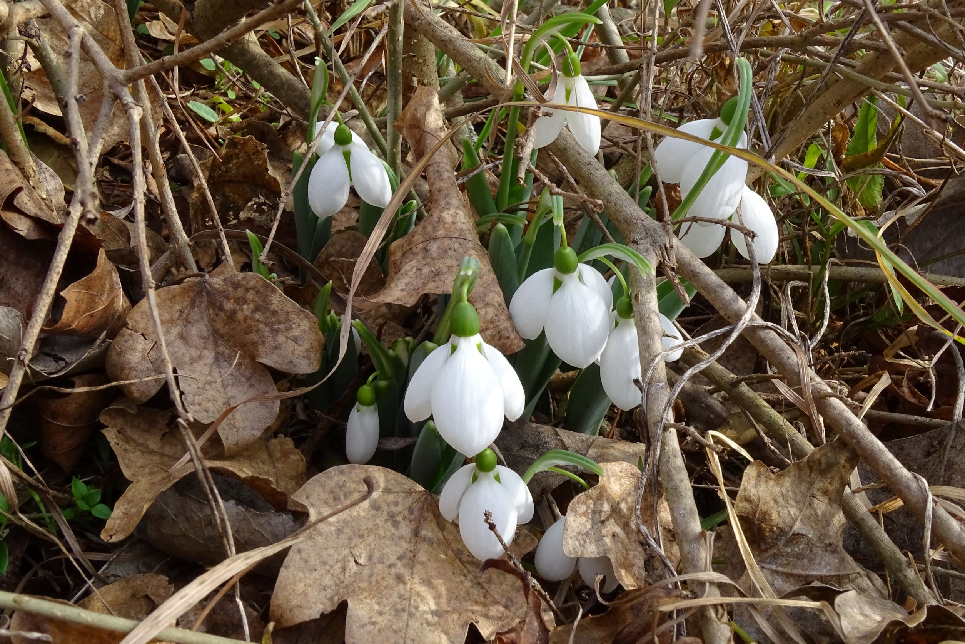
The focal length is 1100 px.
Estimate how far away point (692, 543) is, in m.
0.212
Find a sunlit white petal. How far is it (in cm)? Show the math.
Position in the image: (467, 400)
Edges: (463, 338), (471, 455)
Size in pixels = sqrt((471 - 463)**2 + (455 - 338)**2) = 117 px
True size ~ 2.3 cm
Depth = focal length * true size / size in pixels = 1100 * 2.3 / 117 = 21.6 cm
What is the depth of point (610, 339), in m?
0.243
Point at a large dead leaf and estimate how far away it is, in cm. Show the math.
Position in the image: (444, 233)
Edges: (413, 94), (490, 344)
Size in pixels = sqrt((490 - 413)**2 + (344 - 94)**2) = 262 px
True size ~ 6.4 cm
Depth = focal length * true size / size in pixels = 1100 * 6.4 / 262 = 26.9 cm
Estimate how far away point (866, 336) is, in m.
0.359
